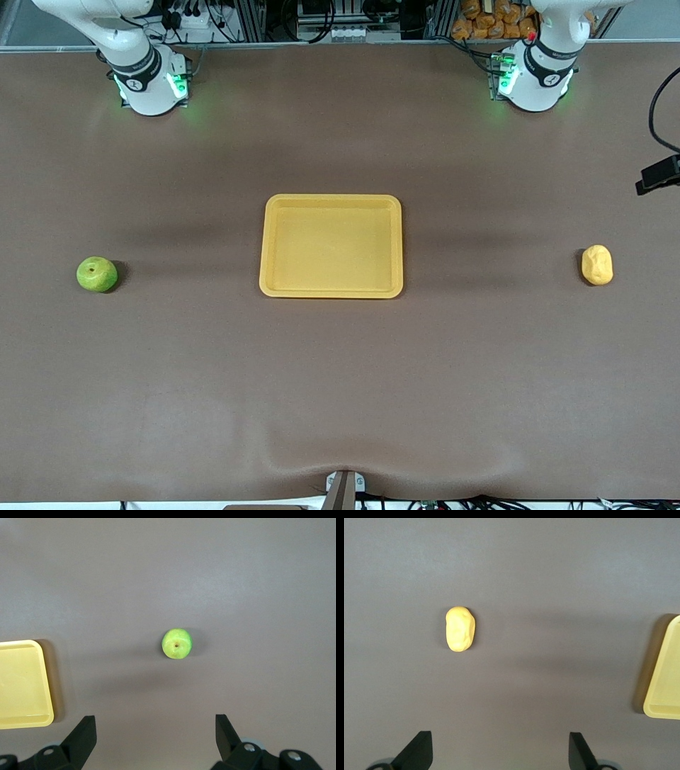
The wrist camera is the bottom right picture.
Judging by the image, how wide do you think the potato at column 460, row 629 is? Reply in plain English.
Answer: Edge to edge, the potato at column 460, row 629 spans 59 mm.
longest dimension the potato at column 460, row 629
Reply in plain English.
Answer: Physically, the potato at column 460, row 629 is about 91 mm in length.
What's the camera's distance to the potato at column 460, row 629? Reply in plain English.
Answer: The potato at column 460, row 629 is at a depth of 464 mm.
